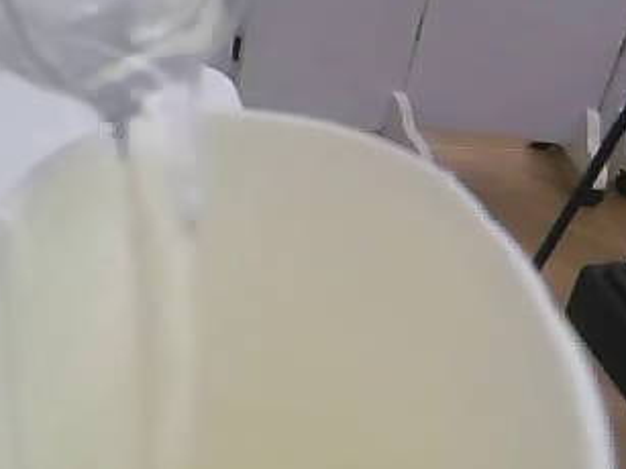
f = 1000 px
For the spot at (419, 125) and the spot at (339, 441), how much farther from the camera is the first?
Approx. 1.99 m
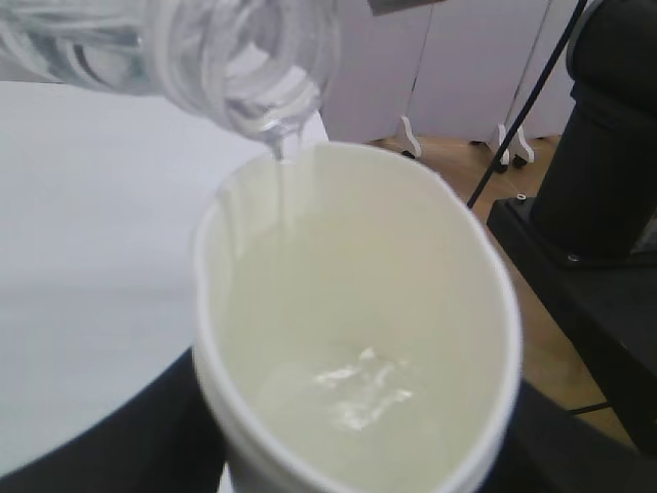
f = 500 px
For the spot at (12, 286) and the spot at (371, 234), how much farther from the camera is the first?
Approx. 0.16 m
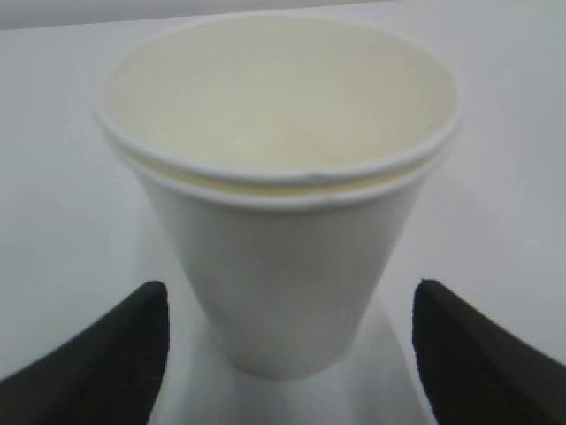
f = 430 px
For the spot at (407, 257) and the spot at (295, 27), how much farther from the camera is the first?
Approx. 0.04 m
